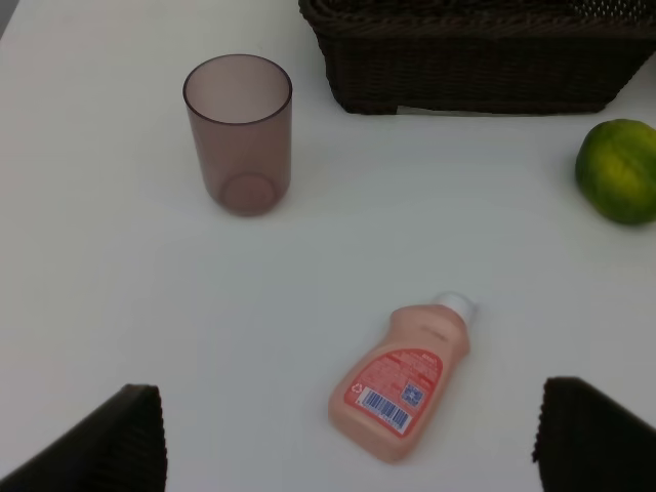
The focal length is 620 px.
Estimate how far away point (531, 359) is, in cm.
40.8
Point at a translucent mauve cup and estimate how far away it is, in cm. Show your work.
Pixel: (238, 94)
Edge pixels: (237, 54), (237, 213)
Apparent size = 213 − 54 = 159 px
True size ≈ 11.1 cm
Depth = focal length × true size / apparent size = 620 × 11.1 / 159 = 43.3 cm
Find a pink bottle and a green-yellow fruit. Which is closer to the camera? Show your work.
Pink bottle: pixel (383, 405), depth ≈ 35.3 cm
Green-yellow fruit: pixel (616, 161), depth ≈ 45.0 cm
Comparison: 35.3 < 45.0
Closer: pink bottle
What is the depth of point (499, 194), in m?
0.489
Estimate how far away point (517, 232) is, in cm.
46.9
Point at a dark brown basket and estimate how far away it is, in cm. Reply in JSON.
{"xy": [516, 56], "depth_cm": 47.2}
